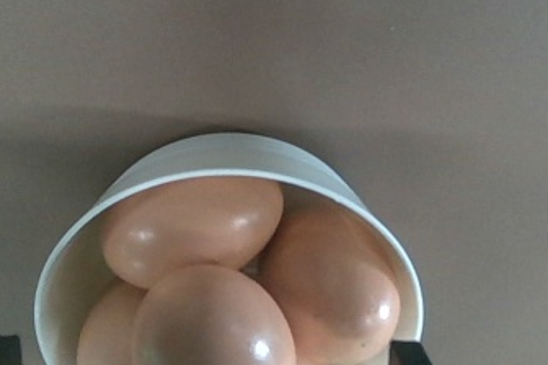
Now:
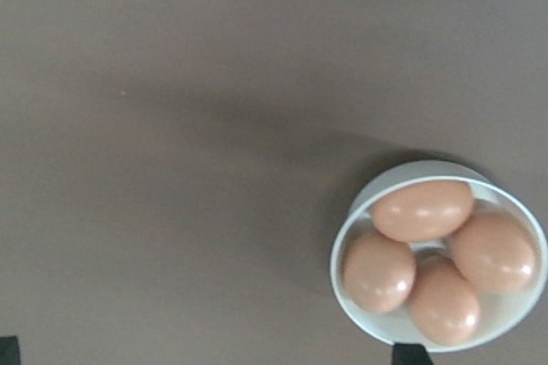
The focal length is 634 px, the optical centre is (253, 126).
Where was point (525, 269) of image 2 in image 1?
[383, 312]
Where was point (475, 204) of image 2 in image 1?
[286, 203]
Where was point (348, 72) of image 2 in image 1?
out of view
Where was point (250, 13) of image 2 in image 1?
out of view
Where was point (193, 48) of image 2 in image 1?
out of view
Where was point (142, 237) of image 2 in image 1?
out of view
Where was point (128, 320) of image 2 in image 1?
out of view
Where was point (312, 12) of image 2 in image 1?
out of view
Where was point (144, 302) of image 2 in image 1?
out of view
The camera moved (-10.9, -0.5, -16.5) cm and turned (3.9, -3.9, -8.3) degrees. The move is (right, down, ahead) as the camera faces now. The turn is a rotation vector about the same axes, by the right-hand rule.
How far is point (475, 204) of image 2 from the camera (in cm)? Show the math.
In image 1: (286, 203)
Lens distortion: small
Without the rotation = (286, 203) rotated by (-3.9, 3.9, 8.3) degrees = (315, 255)
Parallax in x = 315 - 475 = -160 px
Pixels from centre = 315 - 253 = 62 px
Depth = (focal length * move right - pixels from centre * move ahead) / parallax = (634 * (-10.9) - 62 * (-16.5)) / (-160) = (-6910.6 - (-1023)) / (-160) = -5887.6 / (-160) = 36.8 cm
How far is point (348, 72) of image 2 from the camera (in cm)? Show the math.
In image 1: out of view, so can't triangulate
Depth: about 36.2 cm
